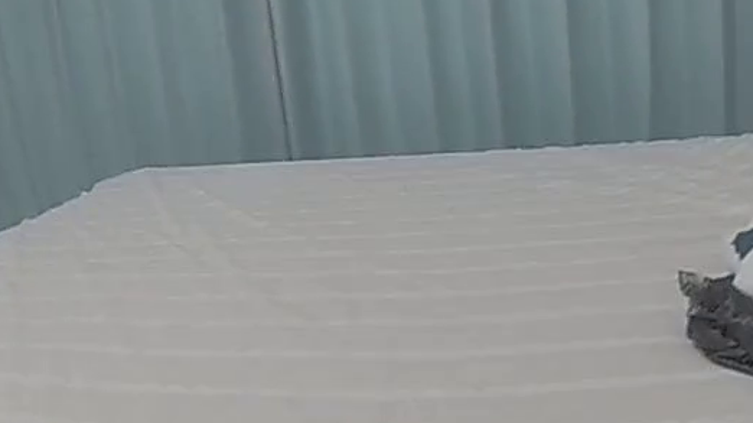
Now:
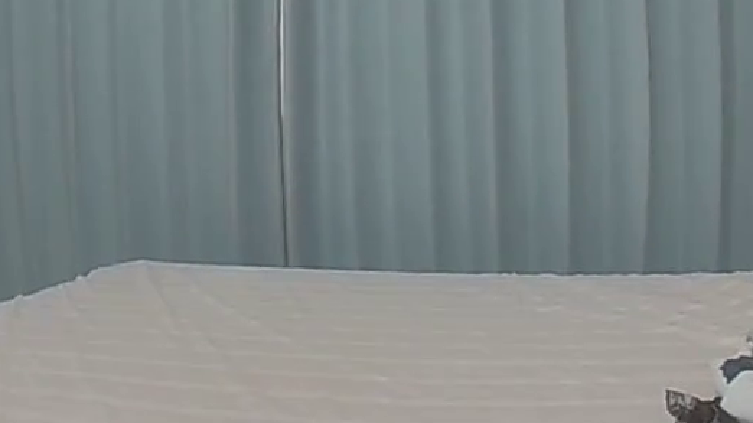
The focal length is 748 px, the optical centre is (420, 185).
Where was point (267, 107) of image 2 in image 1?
[255, 1]
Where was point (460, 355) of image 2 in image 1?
[470, 241]
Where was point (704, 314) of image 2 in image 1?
[714, 180]
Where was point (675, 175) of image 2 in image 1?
[677, 38]
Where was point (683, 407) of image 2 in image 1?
[695, 287]
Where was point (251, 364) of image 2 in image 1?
[261, 269]
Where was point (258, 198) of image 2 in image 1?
[256, 94]
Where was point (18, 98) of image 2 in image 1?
[2, 21]
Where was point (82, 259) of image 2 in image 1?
[87, 173]
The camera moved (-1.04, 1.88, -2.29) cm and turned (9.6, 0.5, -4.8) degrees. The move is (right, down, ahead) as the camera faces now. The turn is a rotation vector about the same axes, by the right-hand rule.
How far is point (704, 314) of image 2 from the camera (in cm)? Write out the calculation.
Same point in image 1: (714, 180)
Lens distortion: too large to triangulate
Estimated depth ≈ 123.3 cm
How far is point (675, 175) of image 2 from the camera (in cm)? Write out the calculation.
Same point in image 1: (677, 38)
Lens distortion: too large to triangulate
Estimated depth ≈ 191.7 cm
